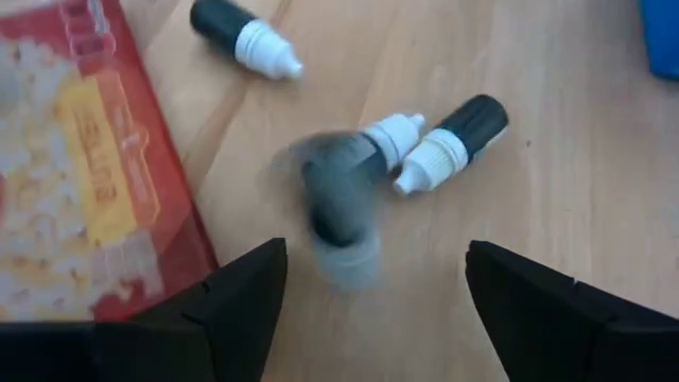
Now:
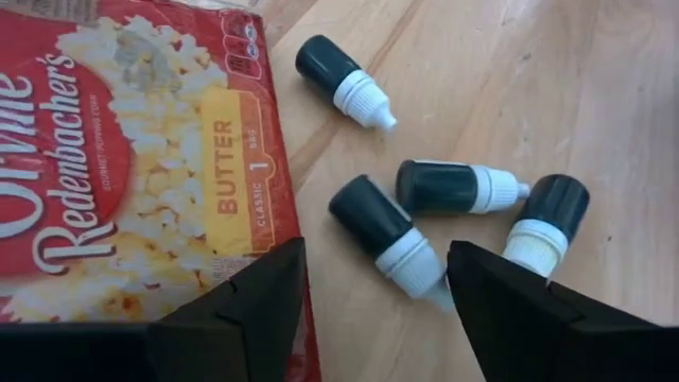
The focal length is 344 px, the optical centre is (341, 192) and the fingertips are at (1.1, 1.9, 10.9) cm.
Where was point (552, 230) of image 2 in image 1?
[452, 138]
